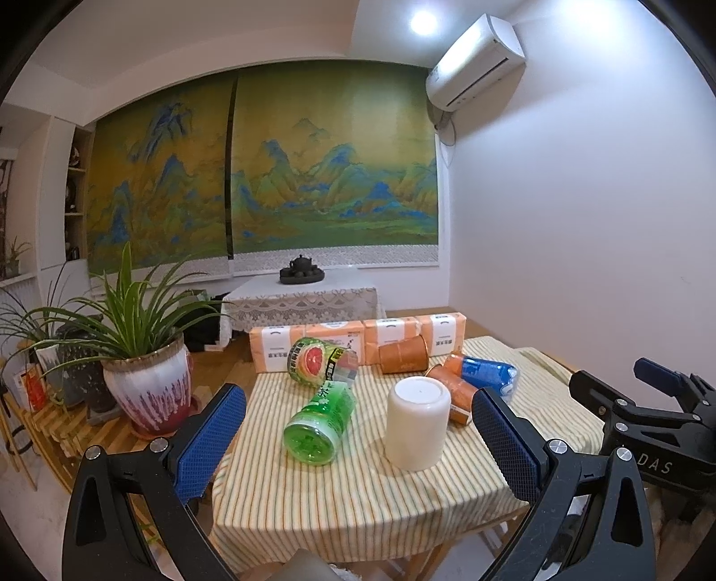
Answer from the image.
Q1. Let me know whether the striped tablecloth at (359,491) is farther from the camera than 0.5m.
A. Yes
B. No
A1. B

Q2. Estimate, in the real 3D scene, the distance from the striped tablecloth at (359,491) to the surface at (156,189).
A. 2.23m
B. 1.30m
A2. A

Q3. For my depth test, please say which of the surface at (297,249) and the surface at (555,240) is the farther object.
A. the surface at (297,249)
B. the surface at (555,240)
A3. A

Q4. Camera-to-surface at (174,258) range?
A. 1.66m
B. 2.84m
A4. A

